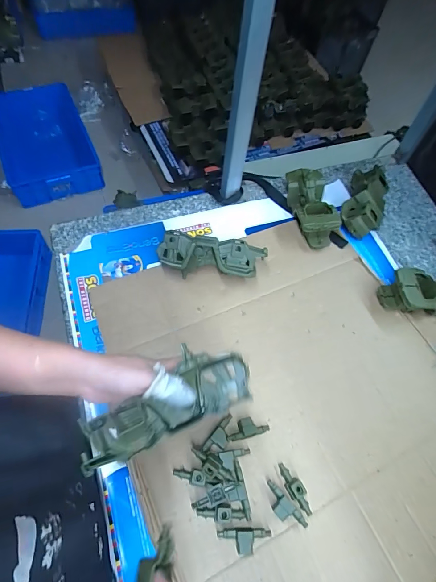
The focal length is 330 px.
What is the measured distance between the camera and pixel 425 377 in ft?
1.80

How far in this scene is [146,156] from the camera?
5.817 feet

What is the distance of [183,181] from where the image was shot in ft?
4.92

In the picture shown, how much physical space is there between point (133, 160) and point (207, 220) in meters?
1.34

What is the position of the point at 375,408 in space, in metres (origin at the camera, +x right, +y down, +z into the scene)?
(0.251, 0.187, 0.526)

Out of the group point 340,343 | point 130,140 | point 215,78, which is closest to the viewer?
point 340,343

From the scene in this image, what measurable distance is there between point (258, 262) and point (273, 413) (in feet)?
0.90

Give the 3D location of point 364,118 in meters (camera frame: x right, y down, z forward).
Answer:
(0.720, -0.850, 1.627)

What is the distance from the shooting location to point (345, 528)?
1.458 ft

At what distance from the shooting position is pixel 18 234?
1.33 meters

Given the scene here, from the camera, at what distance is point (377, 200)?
665 millimetres

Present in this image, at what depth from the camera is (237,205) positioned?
0.71 meters

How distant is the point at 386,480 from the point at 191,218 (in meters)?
0.56

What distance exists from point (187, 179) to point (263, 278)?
3.315 ft

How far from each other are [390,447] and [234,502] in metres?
0.25

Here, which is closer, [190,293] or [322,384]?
[322,384]

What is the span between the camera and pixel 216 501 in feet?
1.41

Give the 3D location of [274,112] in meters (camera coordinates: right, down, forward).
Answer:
(0.262, -0.822, 1.520)

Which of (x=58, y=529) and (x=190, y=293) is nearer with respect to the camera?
(x=58, y=529)

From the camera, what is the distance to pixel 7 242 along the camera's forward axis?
1359 mm

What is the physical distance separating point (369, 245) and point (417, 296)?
15.5cm

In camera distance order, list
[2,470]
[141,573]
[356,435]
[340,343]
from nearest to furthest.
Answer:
[2,470] < [141,573] < [356,435] < [340,343]

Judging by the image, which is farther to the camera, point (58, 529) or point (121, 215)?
point (121, 215)
